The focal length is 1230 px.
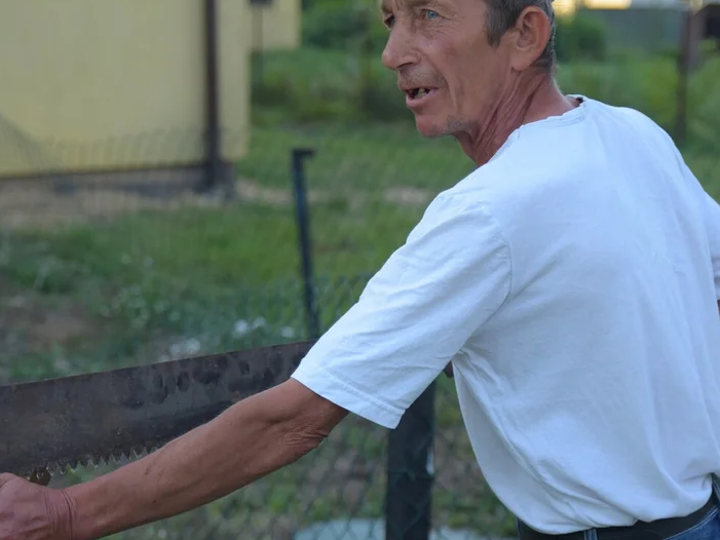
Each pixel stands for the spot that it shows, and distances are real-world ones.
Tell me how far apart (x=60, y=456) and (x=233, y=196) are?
10.5 meters

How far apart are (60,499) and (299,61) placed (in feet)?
88.7

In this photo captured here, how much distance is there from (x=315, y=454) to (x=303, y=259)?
1.06 meters

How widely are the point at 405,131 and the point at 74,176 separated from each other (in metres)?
7.33

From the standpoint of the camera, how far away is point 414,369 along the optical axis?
1.87 meters

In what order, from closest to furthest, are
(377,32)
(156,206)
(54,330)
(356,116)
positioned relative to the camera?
(54,330), (156,206), (356,116), (377,32)

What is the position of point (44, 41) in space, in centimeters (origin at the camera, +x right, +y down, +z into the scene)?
(-298, -216, 1166)

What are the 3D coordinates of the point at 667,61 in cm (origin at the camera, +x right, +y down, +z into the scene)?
(541, -368, 2196)

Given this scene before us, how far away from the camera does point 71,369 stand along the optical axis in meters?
6.46

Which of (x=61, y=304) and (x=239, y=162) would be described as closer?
(x=61, y=304)

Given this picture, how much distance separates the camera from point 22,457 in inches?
81.5

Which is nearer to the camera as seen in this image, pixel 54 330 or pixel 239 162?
pixel 54 330

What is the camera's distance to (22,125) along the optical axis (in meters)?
11.6

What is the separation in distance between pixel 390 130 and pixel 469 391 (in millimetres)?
16521

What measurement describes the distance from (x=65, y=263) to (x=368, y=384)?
25.9 feet

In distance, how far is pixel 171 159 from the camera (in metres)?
12.5

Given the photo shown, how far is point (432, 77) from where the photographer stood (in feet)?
6.91

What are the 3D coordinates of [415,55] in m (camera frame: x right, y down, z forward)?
(0.09, -0.36, 2.10)

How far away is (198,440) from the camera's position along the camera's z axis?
6.23 ft

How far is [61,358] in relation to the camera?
681cm

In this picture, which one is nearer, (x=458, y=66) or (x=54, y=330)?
(x=458, y=66)

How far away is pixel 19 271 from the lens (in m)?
9.05

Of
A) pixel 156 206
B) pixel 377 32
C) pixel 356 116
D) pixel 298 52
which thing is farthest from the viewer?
pixel 298 52
